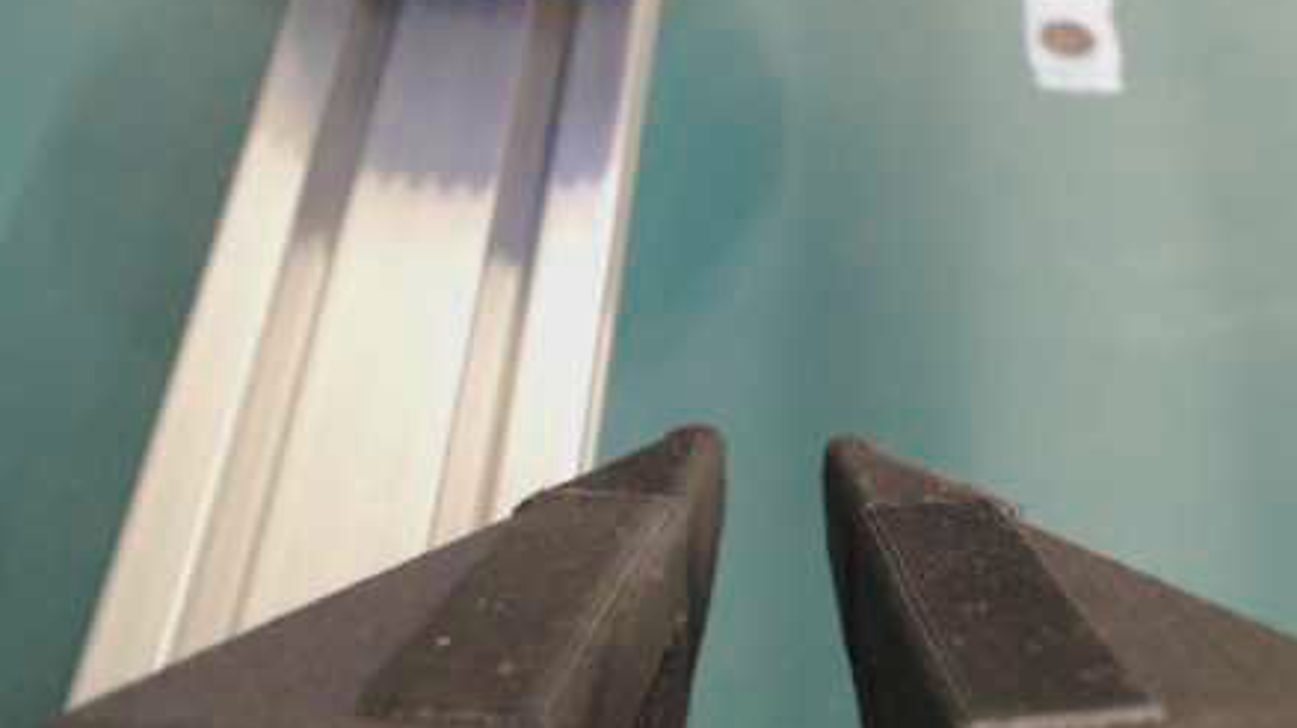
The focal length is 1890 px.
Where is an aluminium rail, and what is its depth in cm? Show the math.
Position in the image: (407, 291)
Edges: (199, 294), (603, 421)
Size in the image = sqrt((603 - 199)^2 + (421 - 294)^2) = 423 px
Actual size: about 6.8 cm
Depth = focal length * actual size / size in the image = 1890 * 6.8 / 423 = 30.4 cm
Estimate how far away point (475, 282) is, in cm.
31.5
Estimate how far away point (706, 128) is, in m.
0.36
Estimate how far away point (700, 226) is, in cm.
34.4
